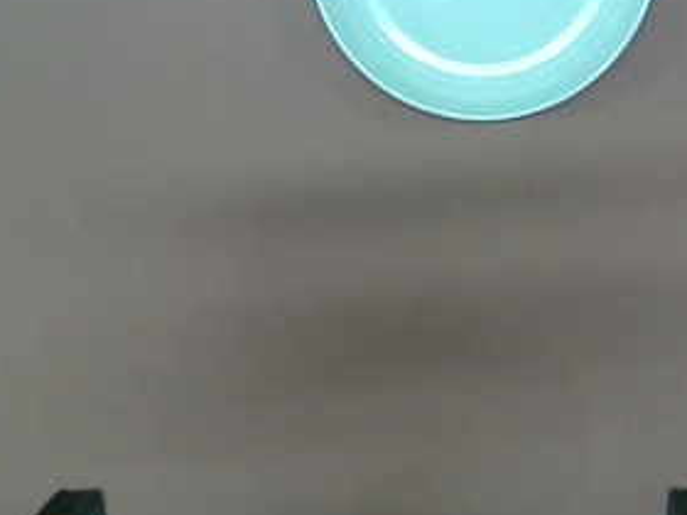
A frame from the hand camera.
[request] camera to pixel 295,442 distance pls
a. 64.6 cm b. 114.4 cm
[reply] a. 64.6 cm
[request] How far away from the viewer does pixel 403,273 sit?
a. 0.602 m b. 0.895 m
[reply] a. 0.602 m
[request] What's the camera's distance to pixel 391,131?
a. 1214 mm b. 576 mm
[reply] b. 576 mm
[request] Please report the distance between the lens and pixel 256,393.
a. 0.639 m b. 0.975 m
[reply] a. 0.639 m
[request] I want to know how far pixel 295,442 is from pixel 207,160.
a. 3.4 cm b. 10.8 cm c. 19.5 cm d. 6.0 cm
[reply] c. 19.5 cm
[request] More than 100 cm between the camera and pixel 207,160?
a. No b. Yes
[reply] a. No
